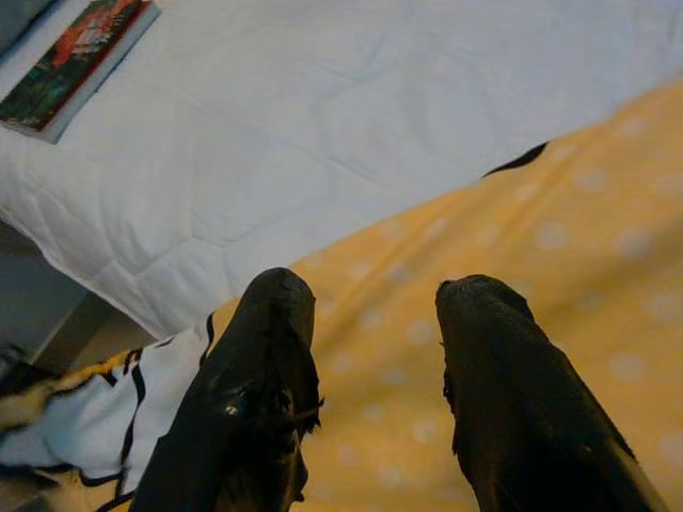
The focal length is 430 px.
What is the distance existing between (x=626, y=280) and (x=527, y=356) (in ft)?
0.441

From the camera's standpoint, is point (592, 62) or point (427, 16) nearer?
point (592, 62)

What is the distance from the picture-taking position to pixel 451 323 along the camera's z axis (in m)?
0.091

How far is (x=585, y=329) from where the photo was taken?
6.91 inches

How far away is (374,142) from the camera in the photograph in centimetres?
27.9

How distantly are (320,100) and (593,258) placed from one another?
0.217 meters

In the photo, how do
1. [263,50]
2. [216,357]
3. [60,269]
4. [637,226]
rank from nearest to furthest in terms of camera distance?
[216,357]
[637,226]
[263,50]
[60,269]

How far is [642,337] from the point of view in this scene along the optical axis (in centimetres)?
16.4

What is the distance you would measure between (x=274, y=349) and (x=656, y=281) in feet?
0.542

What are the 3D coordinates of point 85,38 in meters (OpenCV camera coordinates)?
(-0.305, -0.259, 0.520)

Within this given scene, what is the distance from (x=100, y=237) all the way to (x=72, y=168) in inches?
3.82

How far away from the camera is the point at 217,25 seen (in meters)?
0.439

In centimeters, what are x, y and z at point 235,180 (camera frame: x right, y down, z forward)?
(-7.7, -5.4, 31.7)

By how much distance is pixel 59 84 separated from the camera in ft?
1.600

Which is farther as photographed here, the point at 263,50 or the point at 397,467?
the point at 263,50

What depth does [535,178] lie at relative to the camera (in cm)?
20.6

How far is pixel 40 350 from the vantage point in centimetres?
101.6

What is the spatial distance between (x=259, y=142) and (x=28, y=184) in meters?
0.319

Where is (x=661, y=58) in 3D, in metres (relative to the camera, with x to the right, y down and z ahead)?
(0.168, -0.103, 0.226)

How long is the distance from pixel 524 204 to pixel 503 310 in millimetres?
138

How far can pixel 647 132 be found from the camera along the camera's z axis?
18.3cm

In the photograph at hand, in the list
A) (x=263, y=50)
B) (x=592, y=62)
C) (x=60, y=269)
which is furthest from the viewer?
(x=60, y=269)

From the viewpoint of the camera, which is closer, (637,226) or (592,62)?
(637,226)
